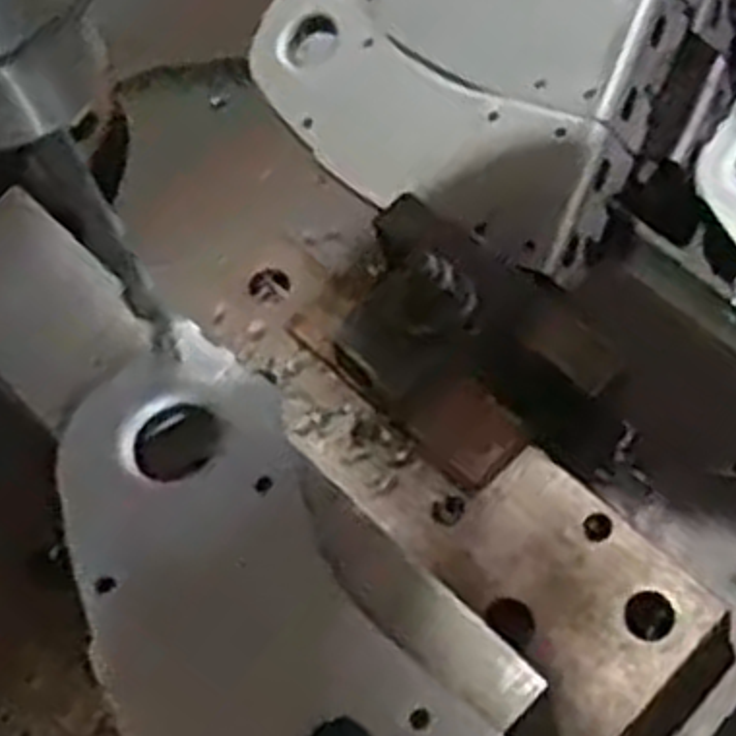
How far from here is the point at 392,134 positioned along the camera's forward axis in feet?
1.762

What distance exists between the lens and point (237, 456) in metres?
0.344

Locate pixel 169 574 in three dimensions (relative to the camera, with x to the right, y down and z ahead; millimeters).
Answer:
(-45, 47, 333)

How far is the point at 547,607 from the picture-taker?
0.416 meters

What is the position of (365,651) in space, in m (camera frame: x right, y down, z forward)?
(0.000, 0.062, 0.312)

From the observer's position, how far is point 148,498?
0.345 metres

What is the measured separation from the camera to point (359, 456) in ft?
1.472

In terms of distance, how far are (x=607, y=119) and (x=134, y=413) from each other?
229 millimetres

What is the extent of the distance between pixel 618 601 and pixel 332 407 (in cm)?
11.5

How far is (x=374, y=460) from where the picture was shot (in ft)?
1.466

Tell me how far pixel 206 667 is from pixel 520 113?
0.872ft

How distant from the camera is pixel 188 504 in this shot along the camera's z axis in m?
0.341

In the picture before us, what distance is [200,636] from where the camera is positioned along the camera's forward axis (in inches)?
12.72

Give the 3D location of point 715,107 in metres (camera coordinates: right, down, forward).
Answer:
(0.152, -0.114, 0.574)

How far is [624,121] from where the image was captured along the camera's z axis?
1.636 ft

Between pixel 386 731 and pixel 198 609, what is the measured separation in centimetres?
5.4

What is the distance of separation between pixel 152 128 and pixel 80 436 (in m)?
0.289
